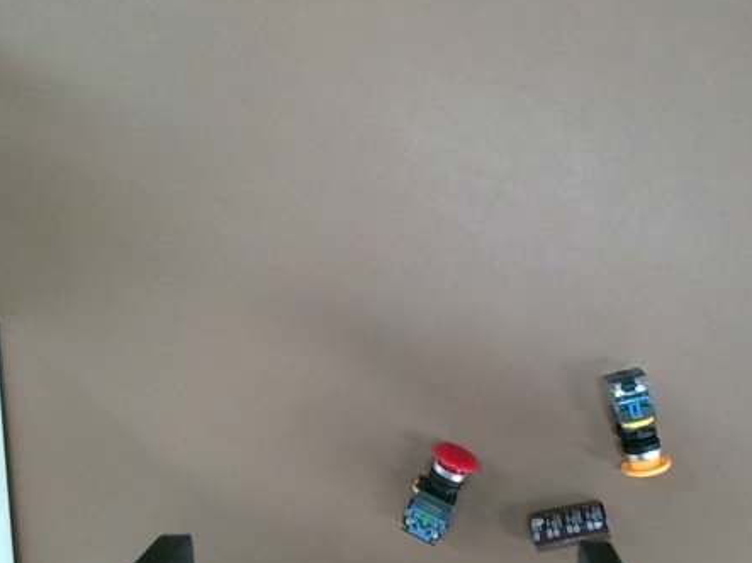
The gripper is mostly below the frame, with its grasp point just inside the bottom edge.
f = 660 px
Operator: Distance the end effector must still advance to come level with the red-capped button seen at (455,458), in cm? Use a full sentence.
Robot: Projected onto the approach axis, the distance from the fingertips to the red-capped button seen at (455,458) comes to 36.0 cm.
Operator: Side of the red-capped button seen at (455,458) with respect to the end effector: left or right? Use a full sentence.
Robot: Measured against the claw, the red-capped button seen at (455,458) lies right.
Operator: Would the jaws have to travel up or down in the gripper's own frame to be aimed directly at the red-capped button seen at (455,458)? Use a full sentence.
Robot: For pointing at the red-capped button seen at (455,458), the required vertical shift in the end effector's frame is down.
